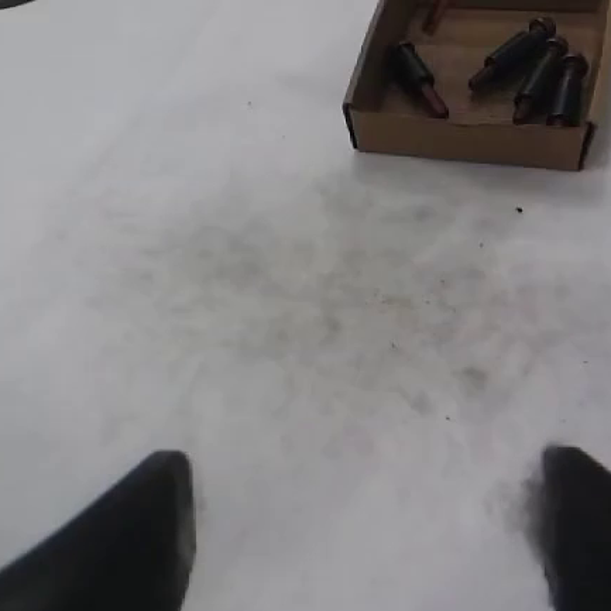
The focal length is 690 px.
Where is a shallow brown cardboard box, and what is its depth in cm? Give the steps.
Pixel: (472, 141)
Opposite edges: (355, 64), (605, 87)
Size in pixels = √((605 - 355)² + (87 - 64)²) = 251 px
Physical size ≈ 15.6 cm
Distance = focal length · physical size / size in pixels = 690 · 15.6 / 251 = 42.9 cm
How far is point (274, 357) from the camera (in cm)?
39.6
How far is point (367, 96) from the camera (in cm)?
45.9
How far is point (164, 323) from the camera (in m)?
0.42
